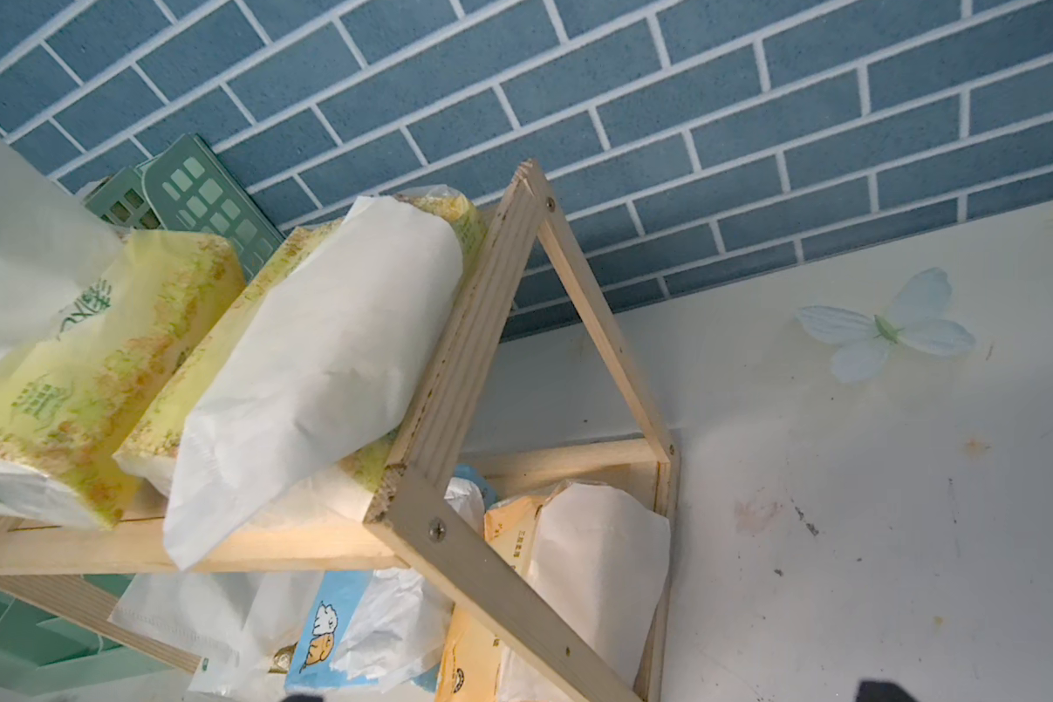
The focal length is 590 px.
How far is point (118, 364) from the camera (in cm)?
23.6
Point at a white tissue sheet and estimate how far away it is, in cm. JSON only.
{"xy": [313, 387], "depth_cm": 16.7}
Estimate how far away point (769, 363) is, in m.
0.452
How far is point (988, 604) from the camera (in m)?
0.298
